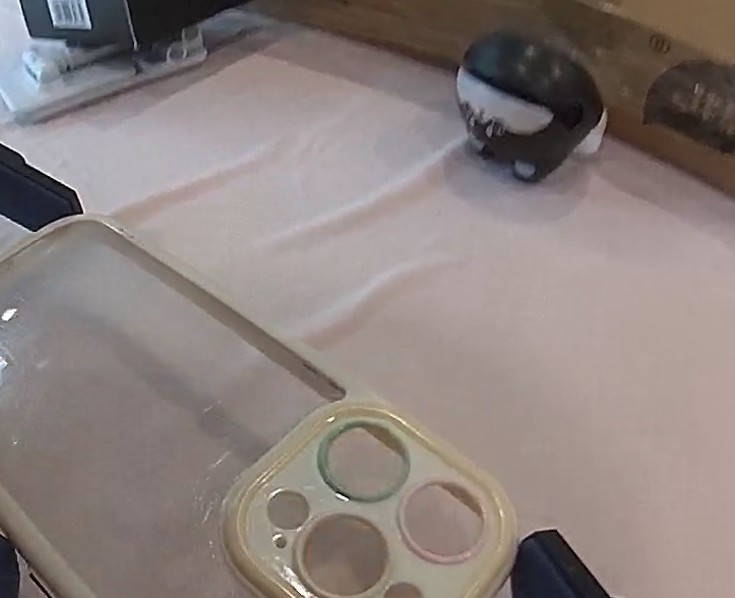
Not the pixel distance, the real one: how far is the point at (x=471, y=390) from the point at (x=217, y=197)?
a. 6.8 cm
b. 22.5 cm
c. 12.3 cm
Answer:
c
Let me know the depth of the point at (x=39, y=293).
a. 37.1 cm
b. 10.1 cm
c. 24.1 cm
d. 15.6 cm
Answer:
d
how far away is the point at (x=205, y=154) from the point at (x=252, y=489)
a. 37.8 cm
b. 18.0 cm
c. 8.6 cm
d. 79.5 cm
Answer:
b
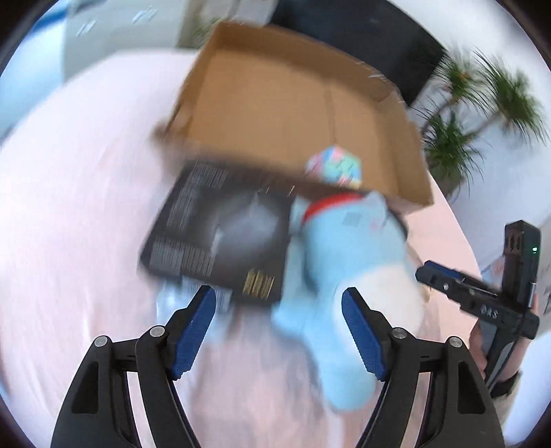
Not the pixel distance, the real one: how far is the point at (x=97, y=214) from the point at (x=395, y=319)?
a. 6.2 cm
b. 27.8 cm
c. 13.2 cm
d. 58.5 cm
Answer:
b
Let me know the depth of the point at (x=241, y=291).
a. 47.0 cm
b. 24.7 cm
c. 89.5 cm
d. 13.0 cm
Answer:
d
how far away is the point at (x=371, y=156) from the point at (x=241, y=291)
a. 306.7 cm
b. 150.7 cm
c. 74.0 cm
d. 36.4 cm
Answer:
d
